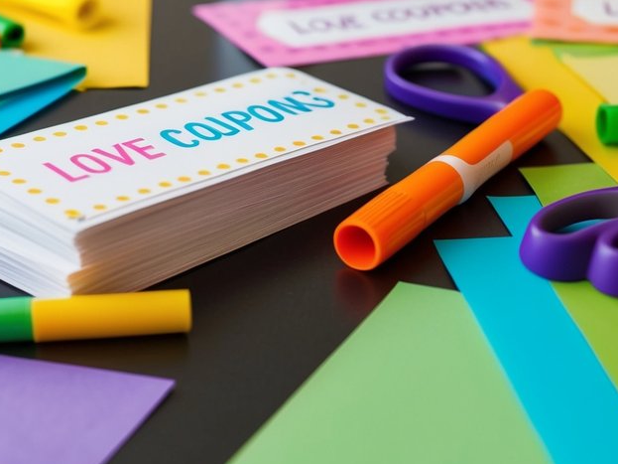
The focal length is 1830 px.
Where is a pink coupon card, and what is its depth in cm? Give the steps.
Pixel: (376, 16)
Endpoints: (200, 19), (530, 2)
Span in pixels = sqrt((530 - 200)**2 + (19 - 2)**2) = 330 px
Physical span ~ 13.3 cm
Depth = focal length * physical span / span in pixels = 1830 * 13.3 / 330 = 73.8 cm
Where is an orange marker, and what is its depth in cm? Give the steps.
Pixel: (445, 180)
Endpoints: (340, 257), (556, 98)
Span in pixels = sqrt((556 - 340)**2 + (257 - 98)**2) = 268 px
Physical span ~ 8.5 cm
Depth = focal length * physical span / span in pixels = 1830 * 8.5 / 268 = 58.0 cm
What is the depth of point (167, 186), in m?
0.547
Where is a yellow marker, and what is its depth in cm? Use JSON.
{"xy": [36, 319], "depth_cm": 52.1}
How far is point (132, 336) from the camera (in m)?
0.528
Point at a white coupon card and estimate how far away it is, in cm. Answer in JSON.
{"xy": [172, 144], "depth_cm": 57.3}
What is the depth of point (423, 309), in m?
0.539
